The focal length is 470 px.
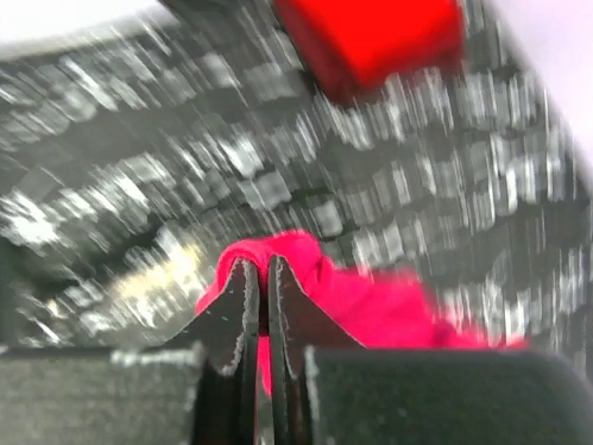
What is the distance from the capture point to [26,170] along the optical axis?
54.8cm

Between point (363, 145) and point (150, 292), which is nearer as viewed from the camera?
point (150, 292)

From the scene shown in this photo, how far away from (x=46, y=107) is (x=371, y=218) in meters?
0.44

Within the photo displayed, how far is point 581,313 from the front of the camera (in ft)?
1.87

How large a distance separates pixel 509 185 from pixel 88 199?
1.732 ft

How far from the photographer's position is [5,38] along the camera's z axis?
0.60m

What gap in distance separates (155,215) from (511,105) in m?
0.50

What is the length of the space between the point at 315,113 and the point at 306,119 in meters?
0.02

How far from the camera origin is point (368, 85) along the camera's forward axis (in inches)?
22.71

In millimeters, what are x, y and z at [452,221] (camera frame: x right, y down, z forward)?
(192, -1, 586)

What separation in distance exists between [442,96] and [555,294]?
0.29 meters

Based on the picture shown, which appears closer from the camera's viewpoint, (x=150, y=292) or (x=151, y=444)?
(x=151, y=444)

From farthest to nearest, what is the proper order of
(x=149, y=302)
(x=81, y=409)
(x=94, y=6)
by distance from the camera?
(x=94, y=6), (x=149, y=302), (x=81, y=409)

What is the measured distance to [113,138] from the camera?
0.57 m

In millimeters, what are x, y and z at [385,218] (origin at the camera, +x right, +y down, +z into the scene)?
(109, -6, 579)

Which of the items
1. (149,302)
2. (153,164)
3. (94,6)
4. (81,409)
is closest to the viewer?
(81,409)

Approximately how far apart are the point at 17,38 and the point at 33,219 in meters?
0.27

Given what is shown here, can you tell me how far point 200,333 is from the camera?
8.6 cm

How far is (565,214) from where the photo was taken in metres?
0.61

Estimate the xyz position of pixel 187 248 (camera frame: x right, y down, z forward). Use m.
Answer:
(-0.129, 0.030, 0.542)

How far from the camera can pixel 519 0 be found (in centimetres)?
63.0

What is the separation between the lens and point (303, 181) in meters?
0.58
